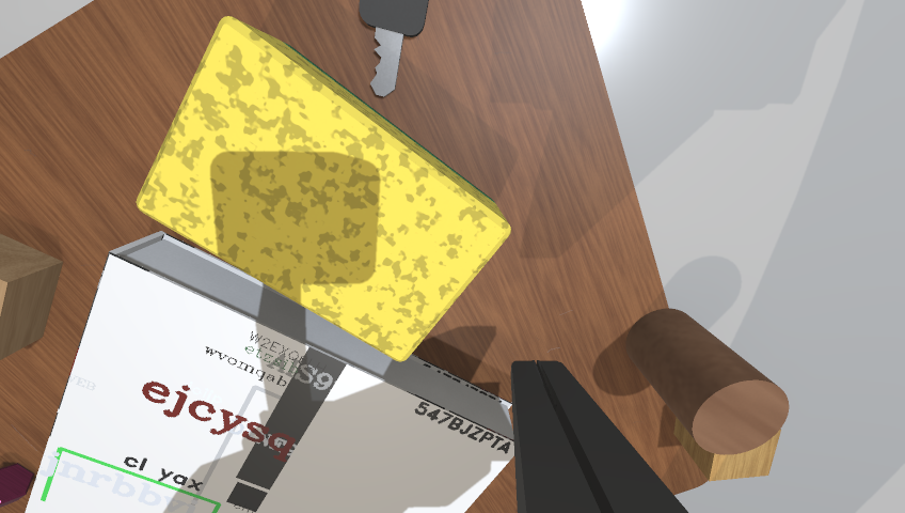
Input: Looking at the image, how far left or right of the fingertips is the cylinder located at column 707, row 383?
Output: Right by 2.2 inches.
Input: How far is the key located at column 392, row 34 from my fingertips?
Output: 4.5 inches.
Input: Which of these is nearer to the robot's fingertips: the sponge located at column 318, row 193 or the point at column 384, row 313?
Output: The point at column 384, row 313.
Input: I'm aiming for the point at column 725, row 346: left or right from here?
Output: Right.
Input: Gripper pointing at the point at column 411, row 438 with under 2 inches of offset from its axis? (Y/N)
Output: N.
